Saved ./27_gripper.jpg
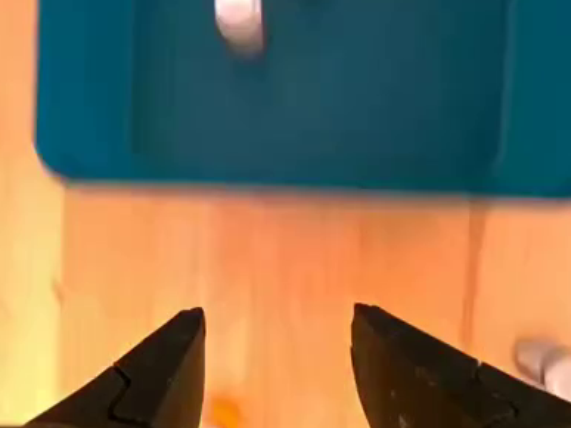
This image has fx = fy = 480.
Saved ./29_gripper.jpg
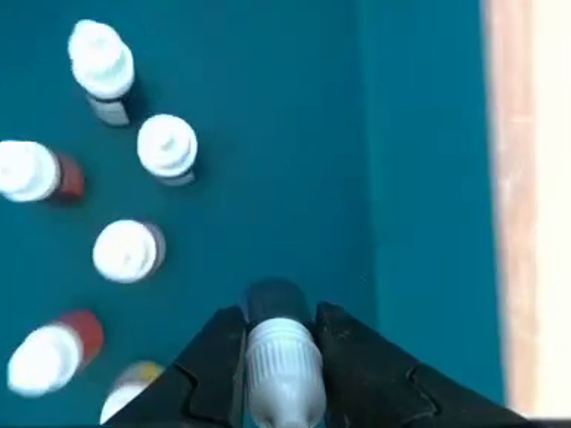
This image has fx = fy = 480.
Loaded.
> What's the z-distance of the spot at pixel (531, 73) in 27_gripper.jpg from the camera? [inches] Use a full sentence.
The spot at pixel (531, 73) in 27_gripper.jpg appears at a camera distance of 8.1 in.
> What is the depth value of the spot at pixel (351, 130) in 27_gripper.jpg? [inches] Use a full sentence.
The spot at pixel (351, 130) in 27_gripper.jpg sits 8.9 in from the camera.
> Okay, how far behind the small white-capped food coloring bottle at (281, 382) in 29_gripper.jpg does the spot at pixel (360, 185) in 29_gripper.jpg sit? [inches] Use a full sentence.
The front-to-back separation from the small white-capped food coloring bottle at (281, 382) in 29_gripper.jpg back to the spot at pixel (360, 185) in 29_gripper.jpg is 4.2 in.
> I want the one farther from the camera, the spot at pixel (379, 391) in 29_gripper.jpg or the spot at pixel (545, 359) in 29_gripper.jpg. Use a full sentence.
Seen from the camera, of the spot at pixel (379, 391) in 29_gripper.jpg and the spot at pixel (545, 359) in 29_gripper.jpg the further one is the spot at pixel (545, 359) in 29_gripper.jpg.
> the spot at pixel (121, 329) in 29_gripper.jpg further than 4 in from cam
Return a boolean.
true
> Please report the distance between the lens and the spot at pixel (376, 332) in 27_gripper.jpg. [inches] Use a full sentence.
The picture puts the spot at pixel (376, 332) in 27_gripper.jpg at a depth of 3.6 in.
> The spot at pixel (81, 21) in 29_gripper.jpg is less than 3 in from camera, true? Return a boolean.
false
